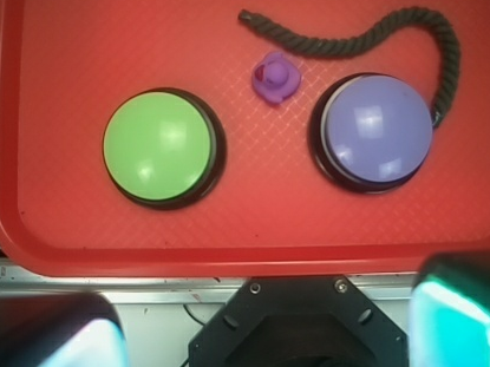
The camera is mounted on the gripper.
What should the robot do to move the tiny purple rubber duck near (x=275, y=78) to where the pale green button near (x=161, y=148) is? Give the distances along the camera's left/right, up/down and forward/back. In inches, please.
left by 2.9 inches; down by 1.9 inches; back by 0.4 inches

Which side of the image should the purple button near (x=377, y=132) move toward to become horizontally centred?
left

is the purple button near (x=377, y=132) too wide for a gripper opening of 5 inches?
no

